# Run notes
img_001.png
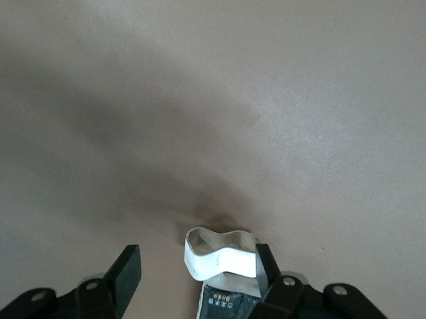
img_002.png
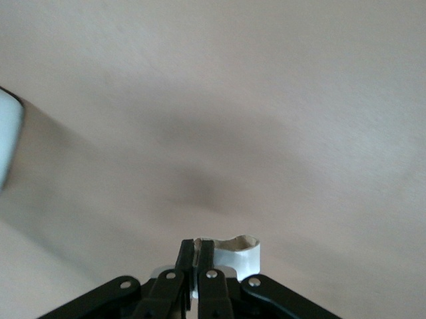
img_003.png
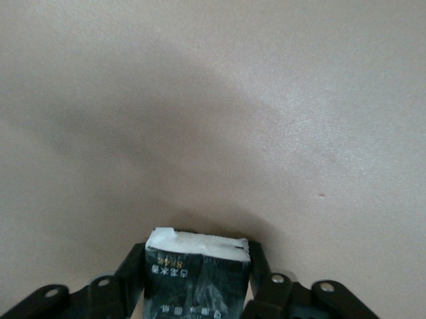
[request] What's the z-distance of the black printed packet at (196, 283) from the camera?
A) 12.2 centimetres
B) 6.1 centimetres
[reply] A)
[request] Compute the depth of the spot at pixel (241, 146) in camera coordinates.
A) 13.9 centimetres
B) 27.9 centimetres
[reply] A)
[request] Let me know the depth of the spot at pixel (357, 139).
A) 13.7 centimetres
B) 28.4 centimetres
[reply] A)
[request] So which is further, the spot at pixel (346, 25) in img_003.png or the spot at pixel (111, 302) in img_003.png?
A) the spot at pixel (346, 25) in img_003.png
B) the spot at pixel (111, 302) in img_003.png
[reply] A)
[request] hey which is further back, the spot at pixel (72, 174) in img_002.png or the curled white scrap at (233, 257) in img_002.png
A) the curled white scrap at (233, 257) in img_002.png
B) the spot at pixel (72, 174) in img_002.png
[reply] B)
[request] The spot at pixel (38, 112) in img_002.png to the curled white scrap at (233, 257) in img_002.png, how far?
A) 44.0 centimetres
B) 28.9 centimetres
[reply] B)
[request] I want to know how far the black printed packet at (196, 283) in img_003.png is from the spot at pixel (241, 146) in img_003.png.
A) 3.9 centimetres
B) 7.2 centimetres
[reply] B)
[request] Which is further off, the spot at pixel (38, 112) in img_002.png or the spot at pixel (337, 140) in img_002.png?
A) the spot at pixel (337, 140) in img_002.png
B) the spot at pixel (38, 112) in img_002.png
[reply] B)
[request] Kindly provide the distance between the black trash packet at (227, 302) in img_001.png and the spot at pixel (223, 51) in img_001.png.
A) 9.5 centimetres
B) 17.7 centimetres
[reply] B)
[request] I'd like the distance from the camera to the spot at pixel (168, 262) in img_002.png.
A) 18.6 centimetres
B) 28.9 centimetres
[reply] B)
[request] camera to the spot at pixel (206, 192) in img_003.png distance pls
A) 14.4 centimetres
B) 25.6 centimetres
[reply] A)
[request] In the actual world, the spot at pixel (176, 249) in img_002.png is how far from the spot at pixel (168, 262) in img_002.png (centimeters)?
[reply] 2.0 centimetres
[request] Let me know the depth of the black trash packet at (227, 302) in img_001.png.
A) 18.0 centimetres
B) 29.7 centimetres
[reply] A)
